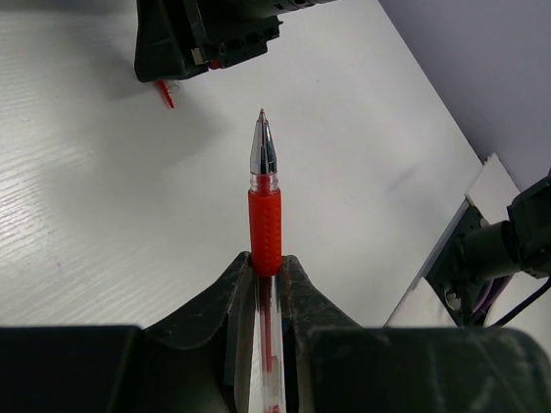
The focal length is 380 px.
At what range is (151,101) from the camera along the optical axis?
295mm

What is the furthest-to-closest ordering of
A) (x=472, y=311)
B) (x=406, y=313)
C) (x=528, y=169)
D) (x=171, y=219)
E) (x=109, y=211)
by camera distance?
(x=528, y=169) > (x=472, y=311) > (x=406, y=313) > (x=171, y=219) > (x=109, y=211)

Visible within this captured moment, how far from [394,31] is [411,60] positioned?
0.177 ft

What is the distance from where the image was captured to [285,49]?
42.6 centimetres

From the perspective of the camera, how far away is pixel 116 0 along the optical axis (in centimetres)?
31.3

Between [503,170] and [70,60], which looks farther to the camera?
[503,170]

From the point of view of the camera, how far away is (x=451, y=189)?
0.538 metres

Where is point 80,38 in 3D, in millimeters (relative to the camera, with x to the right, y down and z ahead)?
(-140, -121, 281)

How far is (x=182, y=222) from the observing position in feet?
0.891

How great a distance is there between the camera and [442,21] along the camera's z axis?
64.0cm

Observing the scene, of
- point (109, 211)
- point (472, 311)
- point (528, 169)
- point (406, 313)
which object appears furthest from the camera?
point (528, 169)

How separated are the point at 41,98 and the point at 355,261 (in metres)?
0.281

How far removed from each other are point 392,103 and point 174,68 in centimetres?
35.7

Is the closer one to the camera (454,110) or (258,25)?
(258,25)

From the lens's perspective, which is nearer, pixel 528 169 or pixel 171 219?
pixel 171 219

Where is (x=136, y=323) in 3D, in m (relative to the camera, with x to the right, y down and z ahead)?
(-0.083, 0.070, 0.228)

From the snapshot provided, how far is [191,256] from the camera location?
10.46 inches

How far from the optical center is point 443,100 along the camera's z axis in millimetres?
687

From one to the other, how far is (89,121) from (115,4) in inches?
4.56

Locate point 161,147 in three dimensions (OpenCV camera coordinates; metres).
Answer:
(-0.084, -0.043, 0.285)

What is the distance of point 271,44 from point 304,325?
1.274 ft

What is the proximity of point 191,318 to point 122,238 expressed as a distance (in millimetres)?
177

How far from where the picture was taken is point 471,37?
2.047 feet
